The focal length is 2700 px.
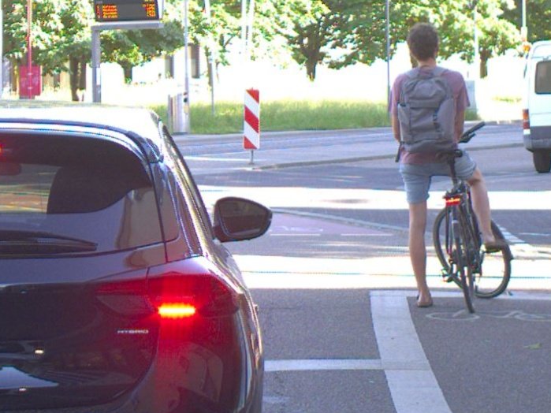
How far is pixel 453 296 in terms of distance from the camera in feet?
59.3

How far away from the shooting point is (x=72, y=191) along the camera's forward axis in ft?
23.9

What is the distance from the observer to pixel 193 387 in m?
7.06

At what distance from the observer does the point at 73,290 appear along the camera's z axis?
6.97 m

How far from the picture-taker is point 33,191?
24.0 feet

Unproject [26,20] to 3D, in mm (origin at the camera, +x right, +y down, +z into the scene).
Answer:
(-7045, -5214, 76061)

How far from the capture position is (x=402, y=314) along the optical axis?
1747 cm

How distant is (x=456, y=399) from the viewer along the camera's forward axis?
1301cm

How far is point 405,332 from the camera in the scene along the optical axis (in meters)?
16.4

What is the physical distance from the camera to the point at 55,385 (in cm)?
692
